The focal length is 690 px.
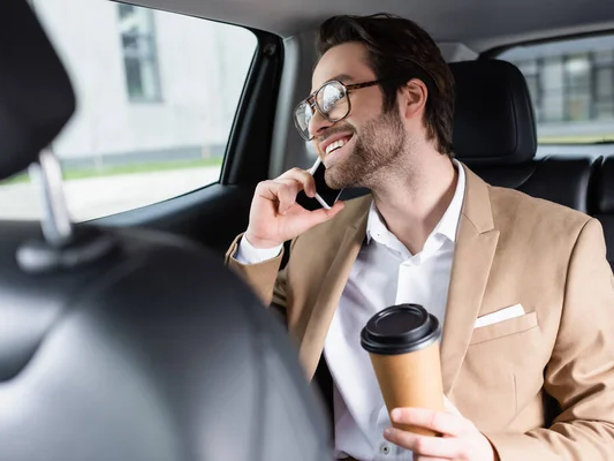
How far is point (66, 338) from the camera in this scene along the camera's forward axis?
0.52 meters

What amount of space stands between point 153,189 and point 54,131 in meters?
1.57

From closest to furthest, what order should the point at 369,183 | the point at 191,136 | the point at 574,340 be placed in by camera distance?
the point at 574,340 → the point at 369,183 → the point at 191,136

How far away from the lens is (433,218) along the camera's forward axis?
151cm

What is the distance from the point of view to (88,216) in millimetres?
1839

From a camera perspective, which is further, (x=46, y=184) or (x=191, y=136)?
(x=191, y=136)

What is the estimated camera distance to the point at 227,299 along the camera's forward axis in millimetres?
558

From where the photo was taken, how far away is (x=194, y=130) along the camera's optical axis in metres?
2.23

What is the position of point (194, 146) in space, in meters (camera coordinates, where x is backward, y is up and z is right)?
(-2.26, 0.27, -0.37)

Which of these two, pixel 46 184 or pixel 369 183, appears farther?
pixel 369 183

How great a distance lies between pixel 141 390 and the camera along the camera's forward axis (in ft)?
1.64

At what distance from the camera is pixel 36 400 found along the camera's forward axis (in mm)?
517

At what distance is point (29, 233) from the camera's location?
63 cm

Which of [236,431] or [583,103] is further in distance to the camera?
[583,103]

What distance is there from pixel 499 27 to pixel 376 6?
0.59 metres

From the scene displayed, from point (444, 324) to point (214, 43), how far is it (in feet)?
4.39

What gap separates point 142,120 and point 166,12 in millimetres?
311

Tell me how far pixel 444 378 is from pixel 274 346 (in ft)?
2.52

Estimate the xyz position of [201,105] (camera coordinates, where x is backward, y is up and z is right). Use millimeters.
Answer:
(-2232, 404, -343)

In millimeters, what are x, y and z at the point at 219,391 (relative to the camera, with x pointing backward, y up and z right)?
(-518, -121, -66)

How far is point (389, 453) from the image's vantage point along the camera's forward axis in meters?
1.34

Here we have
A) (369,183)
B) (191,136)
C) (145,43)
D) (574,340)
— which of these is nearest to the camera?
(574,340)

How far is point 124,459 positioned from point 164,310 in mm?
110
